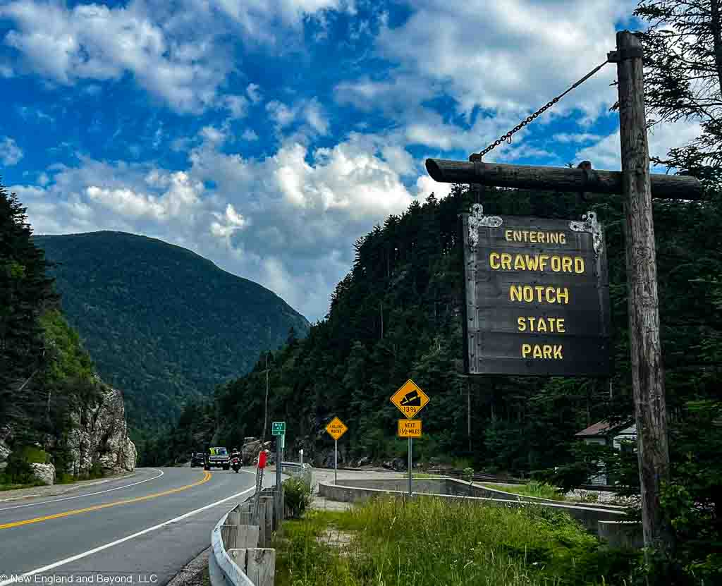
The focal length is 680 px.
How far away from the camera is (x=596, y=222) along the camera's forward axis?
310 inches

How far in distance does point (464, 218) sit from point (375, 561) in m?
4.14

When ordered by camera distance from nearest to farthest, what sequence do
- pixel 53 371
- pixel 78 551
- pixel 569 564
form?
pixel 569 564 → pixel 78 551 → pixel 53 371

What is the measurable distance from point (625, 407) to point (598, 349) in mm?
3448

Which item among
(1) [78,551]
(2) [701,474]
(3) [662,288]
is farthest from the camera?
(3) [662,288]

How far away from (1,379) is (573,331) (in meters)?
38.0

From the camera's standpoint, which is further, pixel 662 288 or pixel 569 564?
pixel 662 288

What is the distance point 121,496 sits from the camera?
25781 mm

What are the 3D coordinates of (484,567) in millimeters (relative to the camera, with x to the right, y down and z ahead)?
(1328, 2944, 7270)

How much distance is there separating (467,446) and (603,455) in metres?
50.2

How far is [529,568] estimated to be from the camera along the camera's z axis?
26.9 feet

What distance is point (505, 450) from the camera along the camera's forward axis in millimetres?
49656

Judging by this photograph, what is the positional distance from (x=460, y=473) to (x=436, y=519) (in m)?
37.5

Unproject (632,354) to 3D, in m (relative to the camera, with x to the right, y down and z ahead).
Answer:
(3.00, 0.68, 7.49)

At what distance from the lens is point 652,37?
777 inches

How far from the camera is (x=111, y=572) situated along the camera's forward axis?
906cm

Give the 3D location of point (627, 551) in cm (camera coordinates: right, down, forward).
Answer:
(306, 296, 775)

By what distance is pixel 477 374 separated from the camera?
7.23m

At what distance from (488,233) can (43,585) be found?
6707 millimetres

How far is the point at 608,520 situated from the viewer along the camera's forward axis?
484 inches

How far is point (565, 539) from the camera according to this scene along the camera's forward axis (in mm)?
10133

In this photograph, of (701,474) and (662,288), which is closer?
(701,474)

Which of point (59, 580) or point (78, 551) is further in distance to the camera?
point (78, 551)
